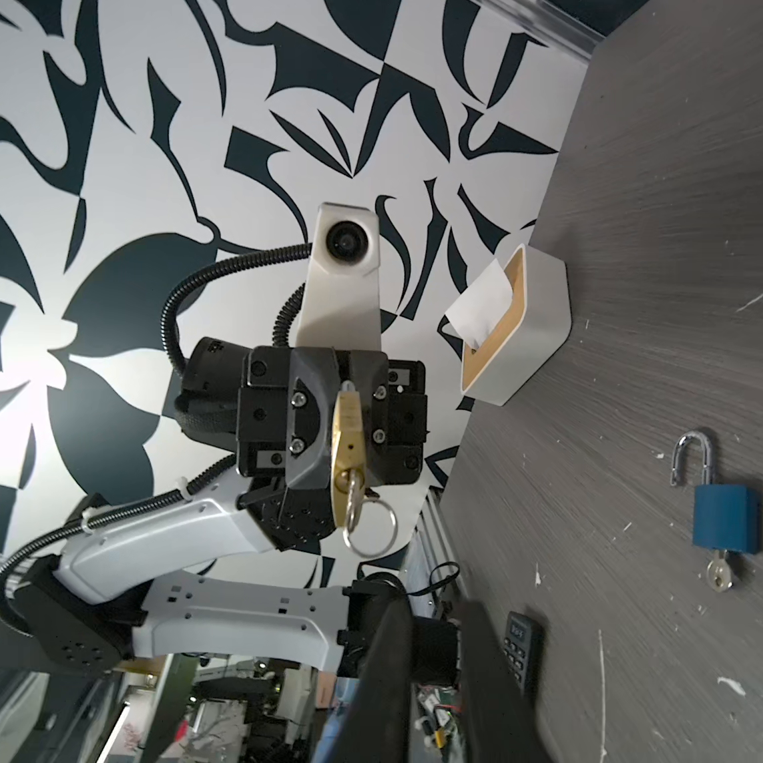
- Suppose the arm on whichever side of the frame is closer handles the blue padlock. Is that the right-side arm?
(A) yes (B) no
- A
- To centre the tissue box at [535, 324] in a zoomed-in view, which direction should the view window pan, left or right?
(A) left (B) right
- B
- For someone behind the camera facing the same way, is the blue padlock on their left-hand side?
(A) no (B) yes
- A
